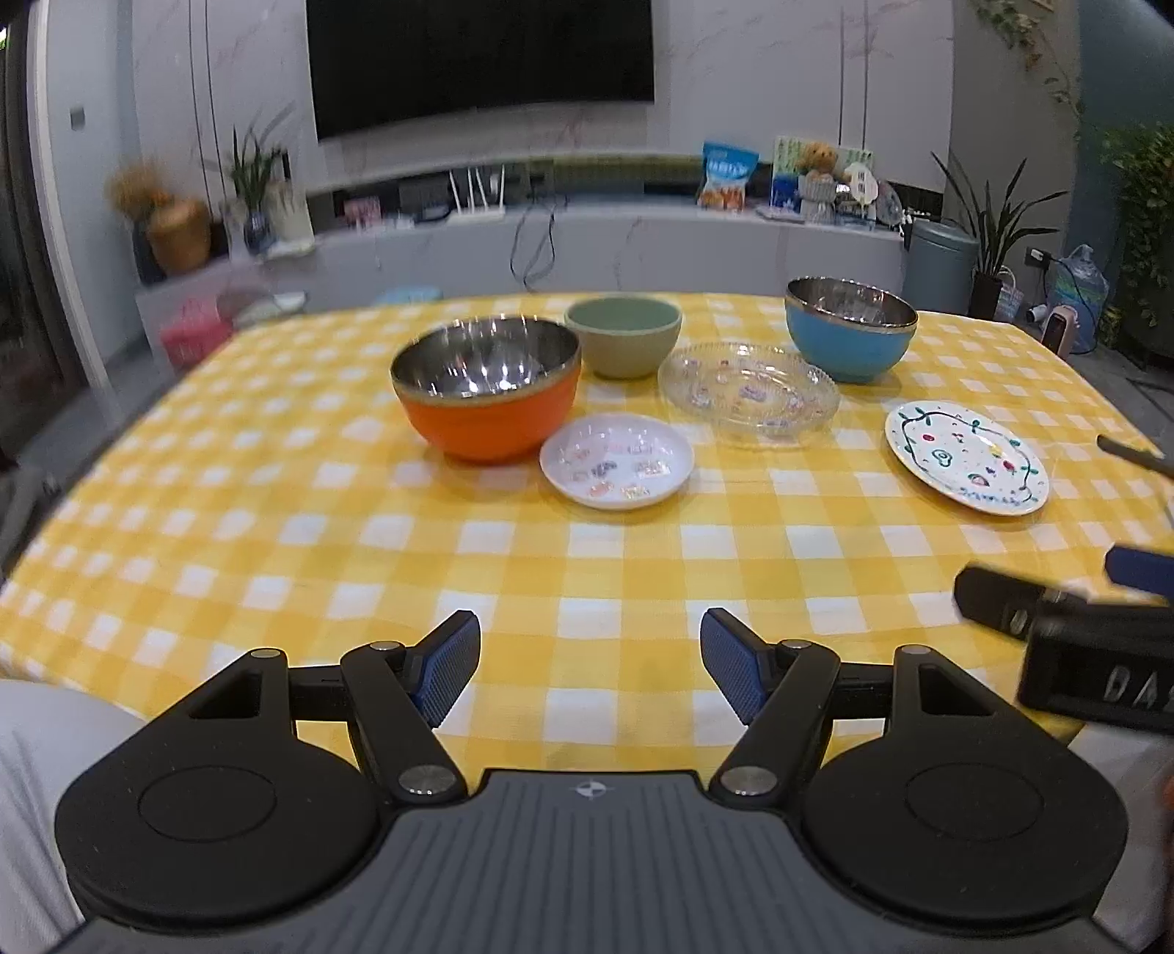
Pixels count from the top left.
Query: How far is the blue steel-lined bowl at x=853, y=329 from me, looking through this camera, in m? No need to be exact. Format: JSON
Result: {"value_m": 0.39}
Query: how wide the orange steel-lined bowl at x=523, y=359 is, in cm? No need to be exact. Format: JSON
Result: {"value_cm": 11}
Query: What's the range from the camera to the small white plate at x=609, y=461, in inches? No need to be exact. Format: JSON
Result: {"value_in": 14}
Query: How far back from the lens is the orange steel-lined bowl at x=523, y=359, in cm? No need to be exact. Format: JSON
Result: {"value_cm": 38}
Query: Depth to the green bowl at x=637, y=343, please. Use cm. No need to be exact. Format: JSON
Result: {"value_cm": 41}
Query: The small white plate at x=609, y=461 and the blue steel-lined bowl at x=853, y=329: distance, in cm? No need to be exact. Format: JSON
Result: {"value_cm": 23}
